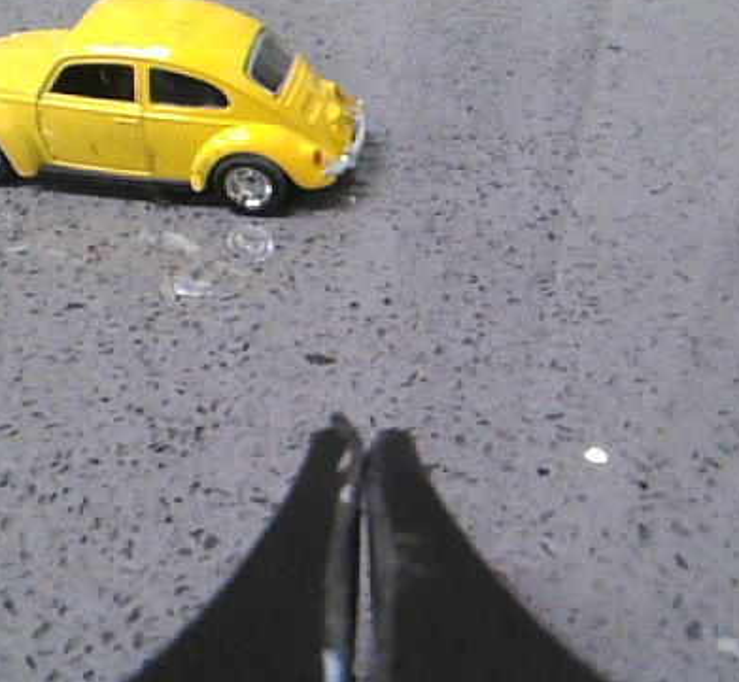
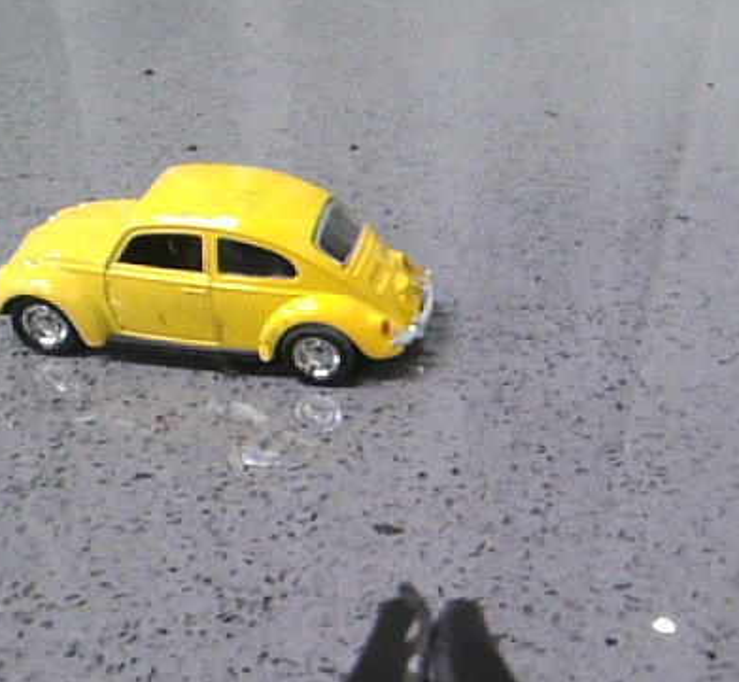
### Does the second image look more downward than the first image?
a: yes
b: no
b: no

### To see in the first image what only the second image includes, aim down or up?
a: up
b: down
a: up

